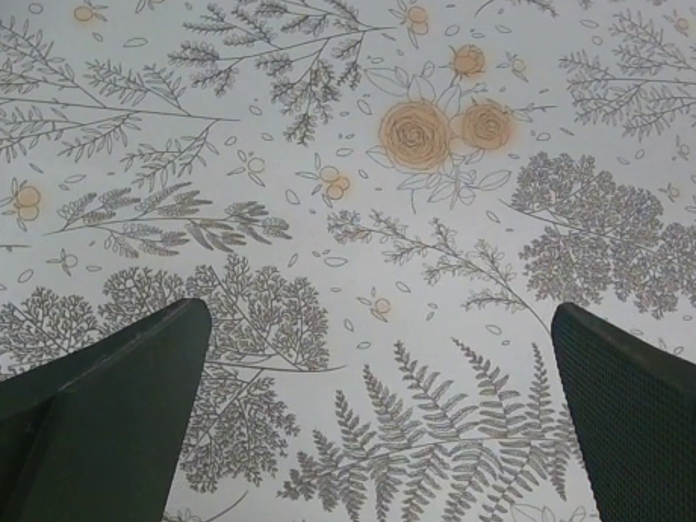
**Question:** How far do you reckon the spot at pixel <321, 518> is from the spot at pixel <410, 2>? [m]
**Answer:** 0.272

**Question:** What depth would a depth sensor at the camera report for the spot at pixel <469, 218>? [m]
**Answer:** 0.309

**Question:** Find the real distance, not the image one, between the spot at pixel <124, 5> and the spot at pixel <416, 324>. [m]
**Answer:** 0.220

